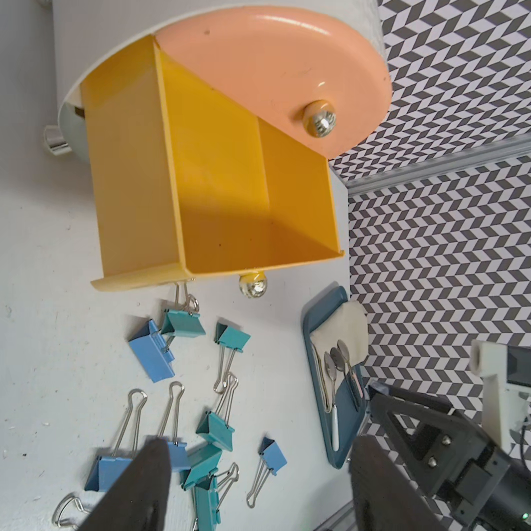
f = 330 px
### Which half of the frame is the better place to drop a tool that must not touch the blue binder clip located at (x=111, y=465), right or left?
right

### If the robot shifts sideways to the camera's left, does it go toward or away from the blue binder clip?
toward

